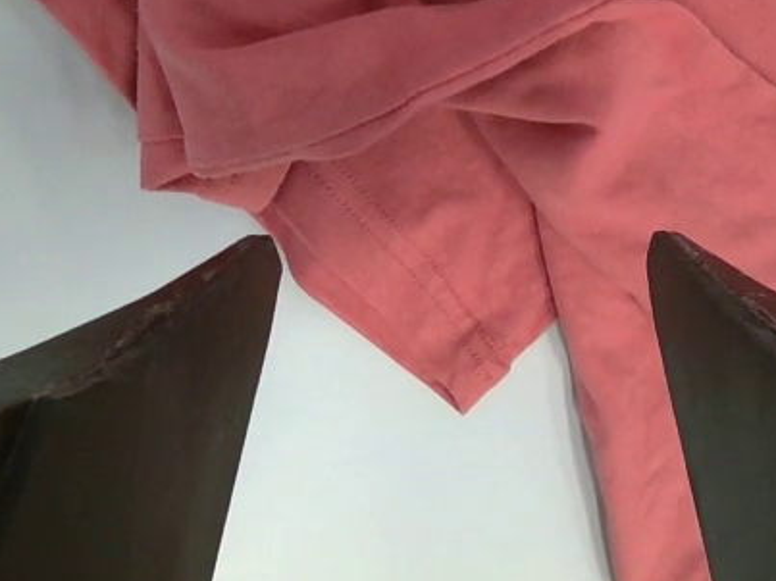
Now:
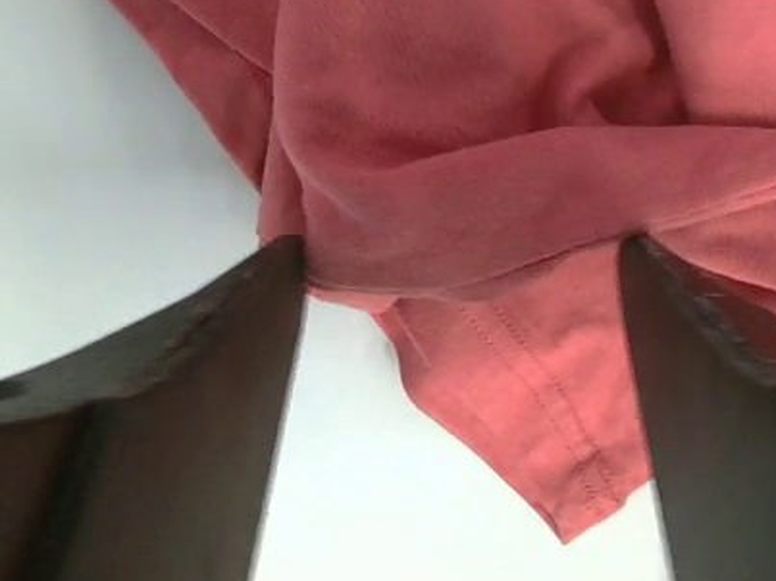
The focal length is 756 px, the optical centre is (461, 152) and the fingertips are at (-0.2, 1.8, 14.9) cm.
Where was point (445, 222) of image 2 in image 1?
[300, 85]
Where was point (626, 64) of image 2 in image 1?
out of view
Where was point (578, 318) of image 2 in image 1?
[438, 196]
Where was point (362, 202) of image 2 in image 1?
[225, 76]
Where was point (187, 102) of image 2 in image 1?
[58, 26]
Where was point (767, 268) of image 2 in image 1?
[575, 107]
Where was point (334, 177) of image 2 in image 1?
[198, 60]
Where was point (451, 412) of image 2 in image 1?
[341, 298]
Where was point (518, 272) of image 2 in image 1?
[372, 123]
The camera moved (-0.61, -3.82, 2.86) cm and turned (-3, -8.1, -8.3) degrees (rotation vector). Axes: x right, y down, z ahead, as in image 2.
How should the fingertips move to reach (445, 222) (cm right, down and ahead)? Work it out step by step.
Match in image 1: (300, 85)
Lens distortion: small
Without the rotation = (300, 85) rotated by (3, 8.1, 8.3) degrees = (422, 32)
Disparity in y = 32 - 222 = -190 px
Pixels from centre = 32 - 152 = -120 px
Depth = (focal length * move down - pixels from centre * move ahead) / disparity = (756 * (-3.82) - (-120) * 2.86) / (-190) = (-2887.92 - (-343.2)) / (-190) = -2544.72 / (-190) = 13.4 cm
Right of the camera = (x - centre x) * depth / focal length = (445 - 461) * 13.4 / 756 = -0.3 cm
Down from the camera = (y - centre y) * depth / focal length = (222 - 152) * 13.4 / 756 = 1.2 cm
Offset = (right, down, depth) - fingertips = (-0.3, 1.2, 13.4) - (-0.2, 1.8, 14.9) = (-0.1, -0.6, -1.5) cm
Between the fingers? maybe
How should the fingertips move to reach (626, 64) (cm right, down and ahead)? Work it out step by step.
Match in image 1: out of view, so can't triangulate
Estimated depth ~ 15.2 cm
Right of the camera = (x - centre x) * depth / focal length = (626 - 461) * 15.2 / 756 = 3.3 cm
Down from the camera = (y - centre y) * depth / focal length = (64 - 152) * 15.2 / 756 = -1.8 cm
Offset = (right, down, depth) - fingertips = (3.3, -1.8, 15.2) - (-0.2, 1.8, 14.9) = (3.5, -3.6, 0.3) cm
Between the fingers? no
